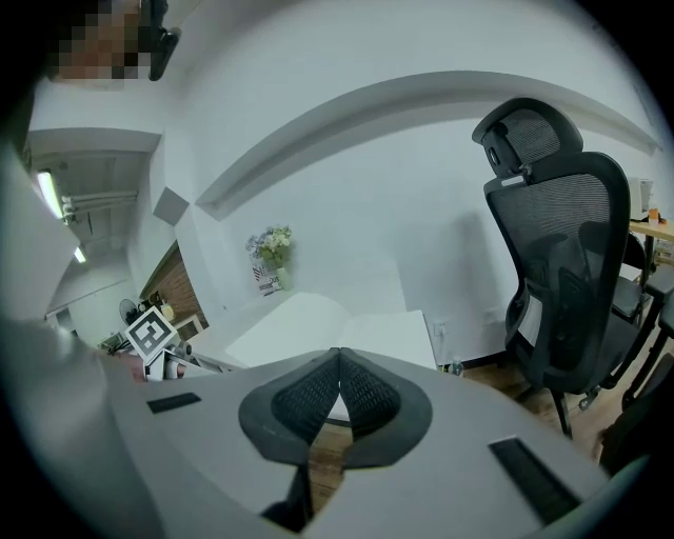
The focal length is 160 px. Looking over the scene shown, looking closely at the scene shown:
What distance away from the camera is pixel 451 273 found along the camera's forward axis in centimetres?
64.0

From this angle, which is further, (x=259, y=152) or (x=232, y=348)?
(x=259, y=152)

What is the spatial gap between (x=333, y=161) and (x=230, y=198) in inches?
28.89

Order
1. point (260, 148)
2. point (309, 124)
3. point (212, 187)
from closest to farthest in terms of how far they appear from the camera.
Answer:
1. point (309, 124)
2. point (260, 148)
3. point (212, 187)

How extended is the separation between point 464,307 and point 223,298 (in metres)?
1.408

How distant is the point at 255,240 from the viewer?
702 mm

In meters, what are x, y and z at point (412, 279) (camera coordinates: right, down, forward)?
(0.337, 0.044, 0.701)

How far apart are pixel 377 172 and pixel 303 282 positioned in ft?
2.191

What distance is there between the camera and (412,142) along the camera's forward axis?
54.5 cm

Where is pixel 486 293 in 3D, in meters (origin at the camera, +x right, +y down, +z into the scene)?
(0.708, 0.113, 0.606)

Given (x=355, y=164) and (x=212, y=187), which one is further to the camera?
(x=212, y=187)

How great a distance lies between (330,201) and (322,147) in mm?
275

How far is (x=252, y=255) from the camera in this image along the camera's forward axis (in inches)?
33.87

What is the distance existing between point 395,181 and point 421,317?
58.7cm

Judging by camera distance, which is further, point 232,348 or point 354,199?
point 354,199

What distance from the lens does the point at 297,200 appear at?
2.490ft

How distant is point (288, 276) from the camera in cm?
81.7

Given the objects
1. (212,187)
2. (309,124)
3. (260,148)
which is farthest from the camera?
(212,187)

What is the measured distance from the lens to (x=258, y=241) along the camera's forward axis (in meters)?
0.702

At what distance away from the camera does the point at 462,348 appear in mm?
706

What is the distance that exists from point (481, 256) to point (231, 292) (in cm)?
145.4

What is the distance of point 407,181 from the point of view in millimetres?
601

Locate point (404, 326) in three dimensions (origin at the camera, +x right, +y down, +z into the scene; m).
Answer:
(0.117, 0.102, 0.265)
